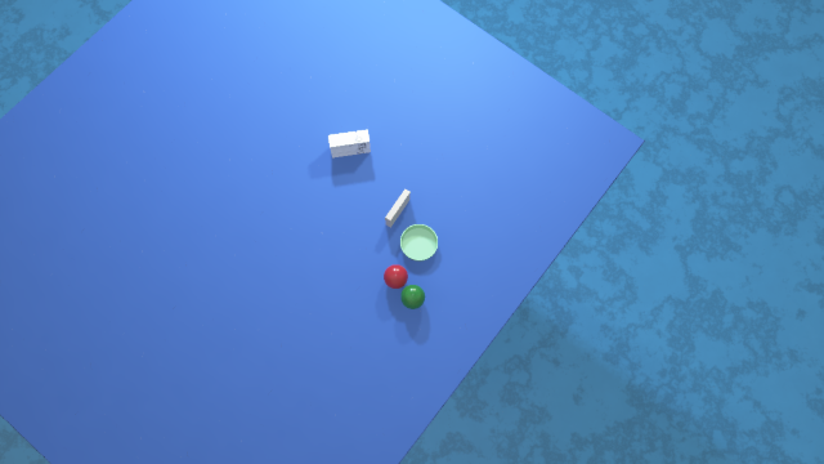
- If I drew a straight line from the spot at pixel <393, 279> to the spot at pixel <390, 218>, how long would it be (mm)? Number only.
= 111
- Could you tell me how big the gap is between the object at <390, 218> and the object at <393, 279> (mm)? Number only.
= 76
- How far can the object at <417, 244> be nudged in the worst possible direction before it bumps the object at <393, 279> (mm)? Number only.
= 22
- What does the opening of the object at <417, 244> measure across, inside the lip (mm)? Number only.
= 65
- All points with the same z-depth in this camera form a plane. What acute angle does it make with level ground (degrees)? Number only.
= 18
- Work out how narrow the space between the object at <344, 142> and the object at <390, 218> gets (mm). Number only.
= 110
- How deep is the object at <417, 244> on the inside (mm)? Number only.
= 14
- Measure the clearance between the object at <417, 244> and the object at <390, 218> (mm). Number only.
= 27
